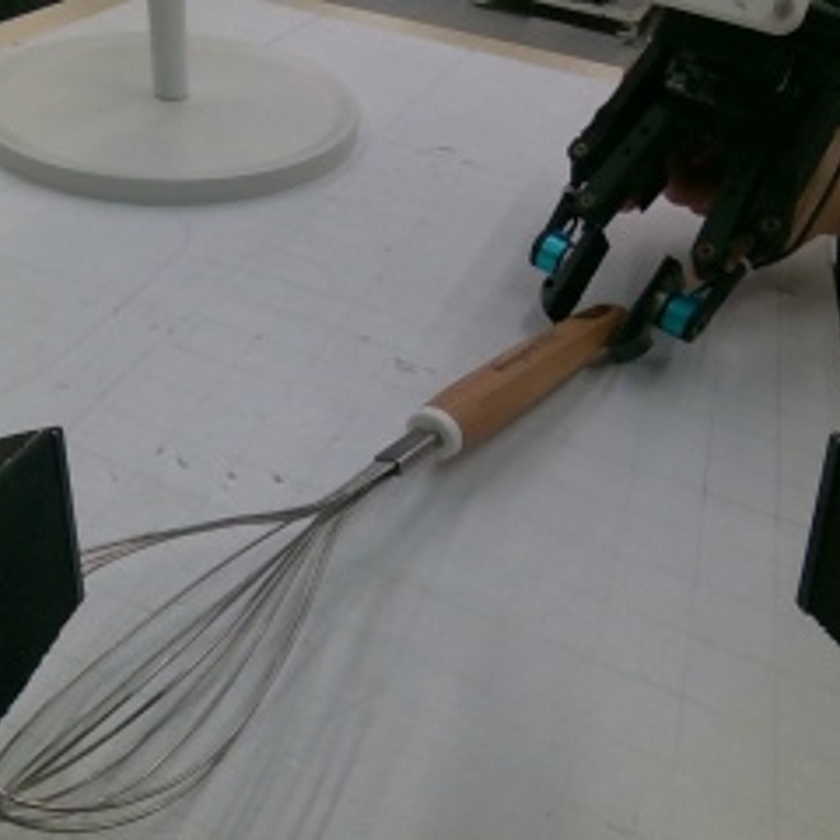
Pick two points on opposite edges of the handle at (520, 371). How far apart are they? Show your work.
Actual size ≈ 2.0 cm
Edges: (507, 351), (538, 398)
Apparent size = sqrt((538 - 507)^2 + (398 - 351)^2) = 56 px
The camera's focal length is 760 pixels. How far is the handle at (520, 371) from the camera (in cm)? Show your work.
Distance from the camera = focal length * actual size / apparent size = 760 * 2.0 / 56 = 27.1 cm
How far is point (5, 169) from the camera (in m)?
0.367
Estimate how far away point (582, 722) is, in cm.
19.0
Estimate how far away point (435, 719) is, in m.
0.186
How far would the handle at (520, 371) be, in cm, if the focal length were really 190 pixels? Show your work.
Distance from the camera = focal length * actual size / apparent size = 190 * 2.0 / 56 = 6.8 cm
